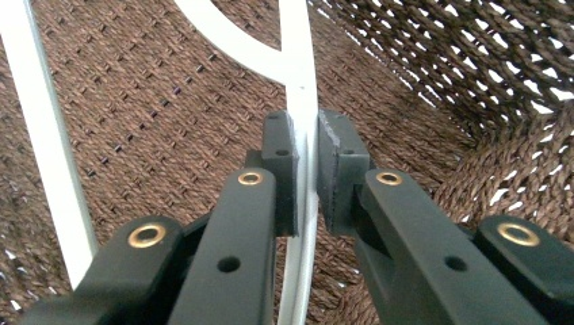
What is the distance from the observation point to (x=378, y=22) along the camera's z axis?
0.650 feet

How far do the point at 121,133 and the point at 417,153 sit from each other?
212 millimetres

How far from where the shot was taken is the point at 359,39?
22.2 centimetres

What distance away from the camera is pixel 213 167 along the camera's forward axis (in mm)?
205

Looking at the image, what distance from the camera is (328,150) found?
0.095m

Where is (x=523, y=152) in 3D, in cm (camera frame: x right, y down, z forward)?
(12.3, -0.5, 15.1)

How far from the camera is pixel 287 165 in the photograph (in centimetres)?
8.5

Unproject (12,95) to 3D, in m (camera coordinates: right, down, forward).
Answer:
(-0.193, -0.047, 0.205)

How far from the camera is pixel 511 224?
0.216ft

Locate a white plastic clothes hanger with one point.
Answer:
(298, 75)

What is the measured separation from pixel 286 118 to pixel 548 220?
10.7cm

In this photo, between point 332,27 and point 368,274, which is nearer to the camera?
point 368,274

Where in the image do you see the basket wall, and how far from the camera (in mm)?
[489, 75], 165 mm

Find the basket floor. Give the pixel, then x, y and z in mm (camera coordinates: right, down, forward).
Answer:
(168, 102), at (-86, -44, 211)

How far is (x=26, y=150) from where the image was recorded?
199 millimetres

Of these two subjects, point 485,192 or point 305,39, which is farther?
point 485,192

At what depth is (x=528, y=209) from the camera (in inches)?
4.80

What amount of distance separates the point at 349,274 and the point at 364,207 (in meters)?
0.137

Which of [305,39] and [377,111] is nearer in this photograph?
[305,39]

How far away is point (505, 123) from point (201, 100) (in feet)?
0.662
